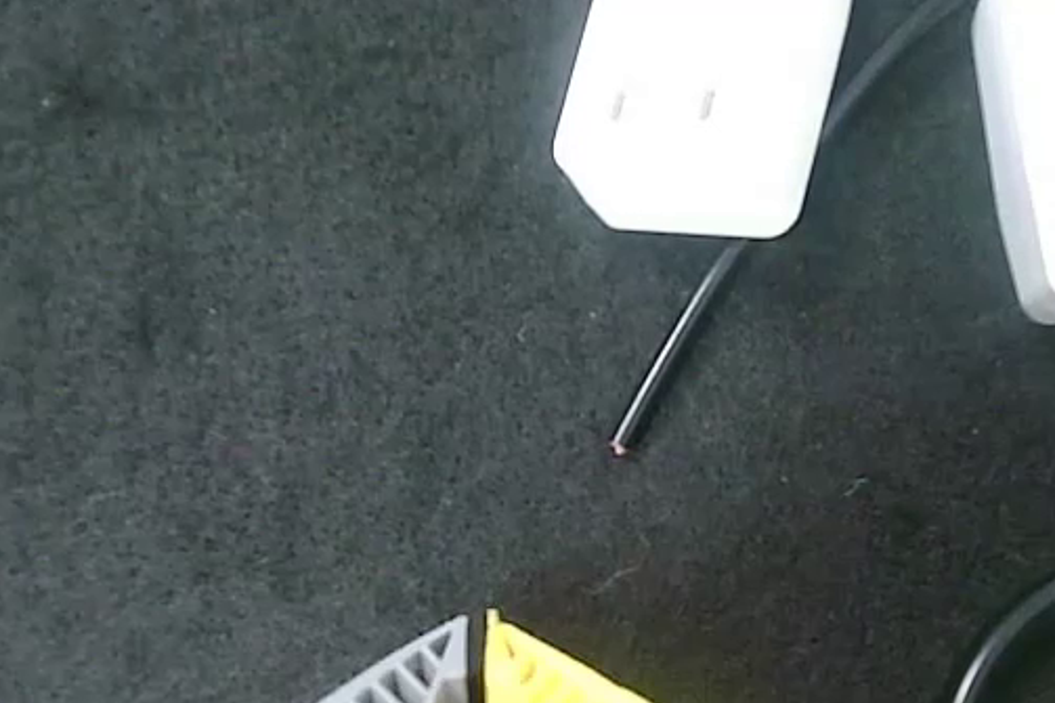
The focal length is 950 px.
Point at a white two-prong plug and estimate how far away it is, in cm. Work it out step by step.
Position in the image: (695, 103)
Edges: (565, 104), (822, 119)
Apparent span = √((822 - 565)² + (119 - 104)²) = 257 px
Actual span ≈ 3.3 cm
Depth = focal length · actual span / apparent span = 950 · 3.3 / 257 = 12.2 cm
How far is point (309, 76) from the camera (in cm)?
14.2
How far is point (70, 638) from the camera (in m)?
0.14
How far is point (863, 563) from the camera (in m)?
0.13
